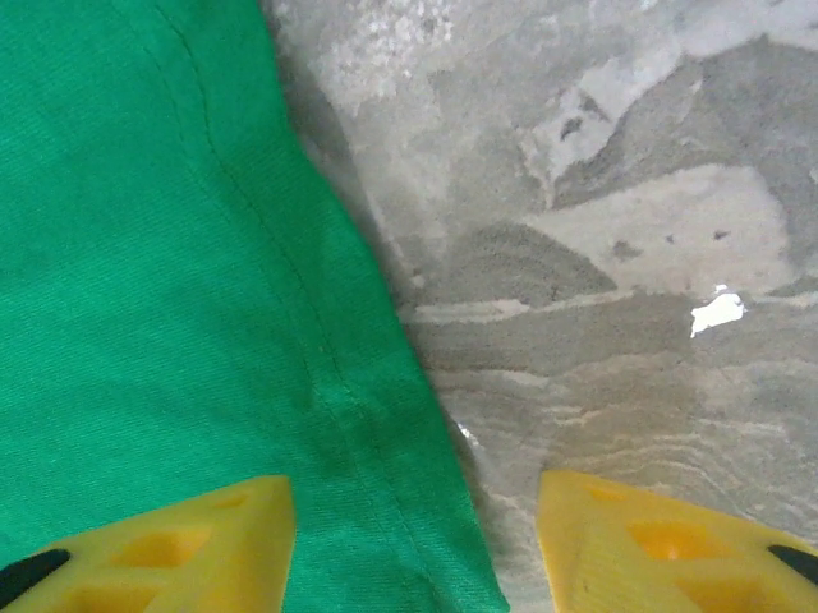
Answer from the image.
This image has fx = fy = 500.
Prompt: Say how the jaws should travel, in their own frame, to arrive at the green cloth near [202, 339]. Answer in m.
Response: It's 0.041 m to the left, 0.026 m up and 0.014 m forward in the gripper's frame.

